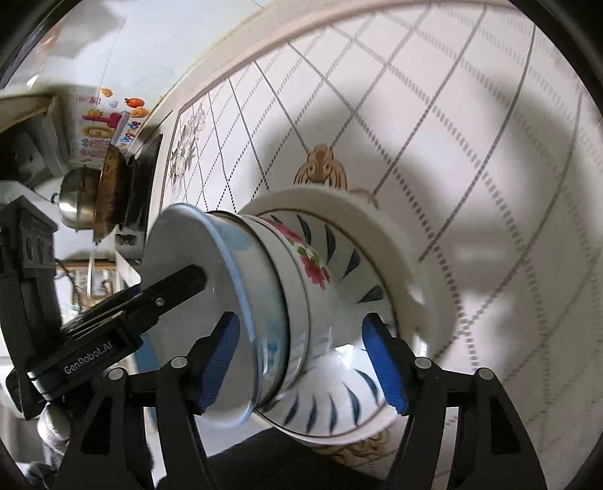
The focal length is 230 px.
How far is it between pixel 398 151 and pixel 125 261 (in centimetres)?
99.8

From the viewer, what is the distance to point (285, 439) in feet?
0.726

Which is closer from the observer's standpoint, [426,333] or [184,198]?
[426,333]

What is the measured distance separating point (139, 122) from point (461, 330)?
87.9 cm

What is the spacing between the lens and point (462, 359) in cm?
11.9

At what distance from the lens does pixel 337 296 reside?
0.154 meters

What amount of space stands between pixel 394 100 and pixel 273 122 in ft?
0.446

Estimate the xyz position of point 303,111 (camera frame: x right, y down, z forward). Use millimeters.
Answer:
(4, -145, 201)

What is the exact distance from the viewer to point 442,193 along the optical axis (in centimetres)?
13.1

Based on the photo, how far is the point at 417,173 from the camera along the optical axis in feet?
0.462

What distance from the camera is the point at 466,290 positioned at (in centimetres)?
12.2

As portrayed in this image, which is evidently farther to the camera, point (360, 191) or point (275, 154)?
point (275, 154)

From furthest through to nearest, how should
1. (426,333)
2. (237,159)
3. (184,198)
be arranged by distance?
(184,198), (237,159), (426,333)

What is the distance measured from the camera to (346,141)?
0.571 ft

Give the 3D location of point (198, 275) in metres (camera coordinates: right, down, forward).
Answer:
(-0.067, 0.013, 0.143)

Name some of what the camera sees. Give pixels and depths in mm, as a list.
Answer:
- white plate (375, 245): 121 mm

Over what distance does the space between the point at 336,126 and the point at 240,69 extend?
0.818 ft

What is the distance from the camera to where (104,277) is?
0.959 metres
